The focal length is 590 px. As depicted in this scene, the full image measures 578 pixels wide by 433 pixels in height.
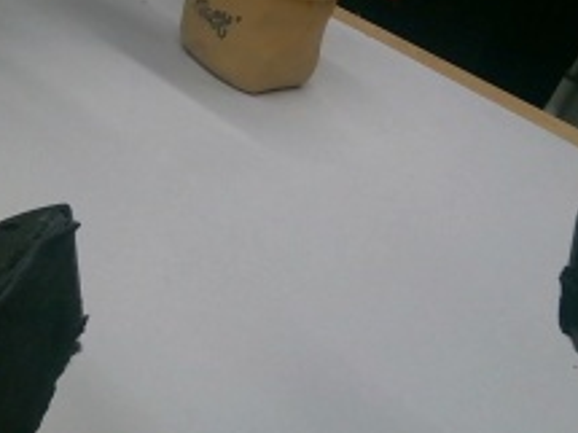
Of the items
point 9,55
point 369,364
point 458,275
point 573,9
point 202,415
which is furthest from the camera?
point 573,9

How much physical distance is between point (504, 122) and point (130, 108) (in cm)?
25.0

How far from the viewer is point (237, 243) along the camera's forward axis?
22.2 centimetres

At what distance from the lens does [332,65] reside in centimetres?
39.2

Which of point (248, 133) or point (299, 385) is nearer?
point (299, 385)

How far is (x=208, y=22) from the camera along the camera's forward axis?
1.029 feet

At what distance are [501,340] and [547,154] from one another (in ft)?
0.638

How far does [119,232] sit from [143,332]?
4.6cm

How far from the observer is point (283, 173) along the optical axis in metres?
0.270

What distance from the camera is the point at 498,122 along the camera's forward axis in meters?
0.392

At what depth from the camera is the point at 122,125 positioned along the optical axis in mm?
265

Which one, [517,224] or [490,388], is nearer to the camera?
[490,388]

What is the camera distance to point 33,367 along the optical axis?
7.6 centimetres

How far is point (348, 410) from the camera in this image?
0.177 metres

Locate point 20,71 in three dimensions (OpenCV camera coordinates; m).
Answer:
(-0.130, -0.070, 0.277)

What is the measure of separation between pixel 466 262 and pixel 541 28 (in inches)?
59.72

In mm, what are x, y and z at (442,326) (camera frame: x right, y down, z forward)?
(56, 40, 217)

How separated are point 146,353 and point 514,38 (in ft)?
5.460

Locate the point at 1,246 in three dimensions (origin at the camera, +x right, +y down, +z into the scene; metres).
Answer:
(-0.038, 0.004, 0.077)

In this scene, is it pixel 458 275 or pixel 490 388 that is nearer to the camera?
pixel 490 388

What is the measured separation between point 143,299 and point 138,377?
0.098 ft

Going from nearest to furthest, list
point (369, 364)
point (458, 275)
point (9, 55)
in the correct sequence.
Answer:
point (369, 364) → point (458, 275) → point (9, 55)

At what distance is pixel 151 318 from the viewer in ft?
0.601
